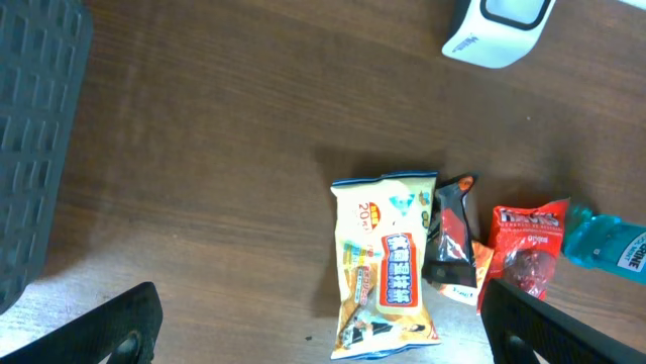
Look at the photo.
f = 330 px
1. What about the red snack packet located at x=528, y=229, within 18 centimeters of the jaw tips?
nope
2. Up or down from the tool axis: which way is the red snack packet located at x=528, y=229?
down
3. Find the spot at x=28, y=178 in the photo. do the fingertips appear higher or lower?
lower
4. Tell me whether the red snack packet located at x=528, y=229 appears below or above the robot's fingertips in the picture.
above
